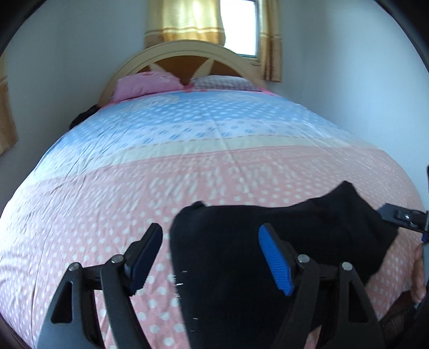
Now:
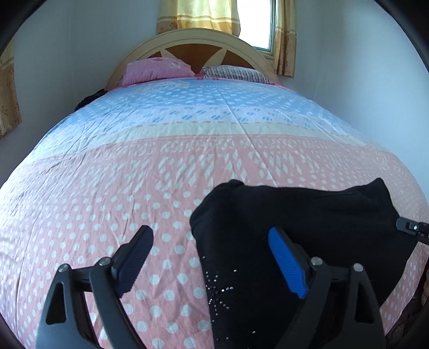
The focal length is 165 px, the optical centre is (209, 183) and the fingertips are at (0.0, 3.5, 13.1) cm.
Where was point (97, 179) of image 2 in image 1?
[99, 200]
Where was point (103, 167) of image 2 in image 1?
[103, 189]
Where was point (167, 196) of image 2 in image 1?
[159, 213]
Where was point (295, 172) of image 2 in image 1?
[271, 183]
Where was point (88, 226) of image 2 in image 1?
[95, 241]
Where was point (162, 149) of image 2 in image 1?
[153, 170]
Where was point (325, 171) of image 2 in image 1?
[301, 179]
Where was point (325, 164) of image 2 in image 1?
[302, 172]
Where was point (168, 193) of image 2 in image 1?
[159, 210]
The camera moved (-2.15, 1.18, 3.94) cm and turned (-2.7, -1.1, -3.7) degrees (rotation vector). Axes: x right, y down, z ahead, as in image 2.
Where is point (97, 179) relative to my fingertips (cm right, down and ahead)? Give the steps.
Same point in image 1: (99, 200)
Lens distortion: too large to triangulate
Depth ≈ 21.4 cm
Right of the camera ≈ -17.4 cm
Down from the camera ≈ -0.6 cm
Offset = (right, down, depth) - fingertips = (-17.4, -0.6, 21.4) - (0.0, 3.5, 13.1) = (-17.4, -4.1, 8.3) cm
Between the fingers? no
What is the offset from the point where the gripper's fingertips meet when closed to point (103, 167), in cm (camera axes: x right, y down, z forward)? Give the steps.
Same point in image 1: (103, 189)
Lens distortion: too large to triangulate
Depth ≈ 23.6 cm
Right of the camera ≈ -18.0 cm
Down from the camera ≈ -2.7 cm
Offset = (right, down, depth) - fingertips = (-18.0, -2.7, 23.6) - (0.0, 3.5, 13.1) = (-18.0, -6.2, 10.5) cm
Between the fingers? no
